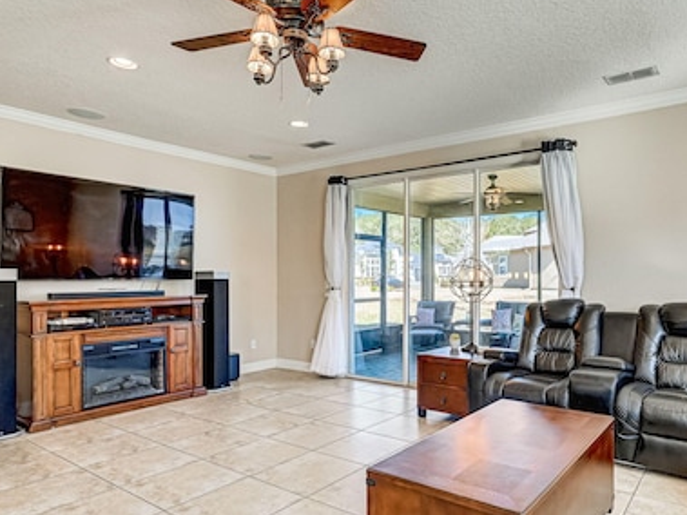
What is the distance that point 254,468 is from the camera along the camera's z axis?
3.45 metres

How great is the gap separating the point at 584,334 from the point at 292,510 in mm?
2505

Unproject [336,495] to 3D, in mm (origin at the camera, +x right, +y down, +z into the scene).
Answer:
(-16, 1437, 2930)

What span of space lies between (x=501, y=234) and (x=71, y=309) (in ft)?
13.5

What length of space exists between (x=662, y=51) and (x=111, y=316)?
5.25 meters

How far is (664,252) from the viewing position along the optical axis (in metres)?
3.70

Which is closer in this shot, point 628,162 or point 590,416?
point 590,416

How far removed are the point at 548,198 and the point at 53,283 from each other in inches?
192

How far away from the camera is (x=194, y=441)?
4.12 m

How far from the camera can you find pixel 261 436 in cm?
413

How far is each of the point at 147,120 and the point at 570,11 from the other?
410 centimetres

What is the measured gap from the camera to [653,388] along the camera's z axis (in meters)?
3.03

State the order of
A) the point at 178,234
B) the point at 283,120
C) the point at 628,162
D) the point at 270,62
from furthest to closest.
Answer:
the point at 178,234, the point at 283,120, the point at 628,162, the point at 270,62

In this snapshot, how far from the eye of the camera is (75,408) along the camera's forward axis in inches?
191

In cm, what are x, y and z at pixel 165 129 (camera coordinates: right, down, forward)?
(-177, -133, 556)

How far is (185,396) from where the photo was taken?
18.2 feet

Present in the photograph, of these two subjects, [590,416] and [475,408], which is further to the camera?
[475,408]

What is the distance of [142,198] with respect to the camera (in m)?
5.72

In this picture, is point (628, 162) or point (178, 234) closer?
point (628, 162)

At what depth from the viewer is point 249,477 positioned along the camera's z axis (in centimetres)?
331

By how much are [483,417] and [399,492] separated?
3.28 ft

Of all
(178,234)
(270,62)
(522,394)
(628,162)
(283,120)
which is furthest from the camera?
(178,234)

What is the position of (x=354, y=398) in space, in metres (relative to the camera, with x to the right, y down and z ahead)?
(0.17, 1.52, 5.24)
